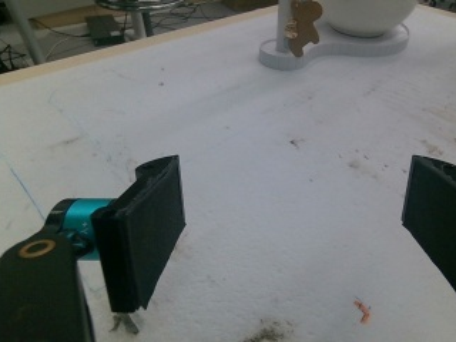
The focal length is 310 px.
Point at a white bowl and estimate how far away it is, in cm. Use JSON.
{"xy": [361, 17], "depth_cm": 36.9}
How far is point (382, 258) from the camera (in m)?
0.180
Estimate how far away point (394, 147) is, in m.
0.258
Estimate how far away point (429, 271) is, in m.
0.175
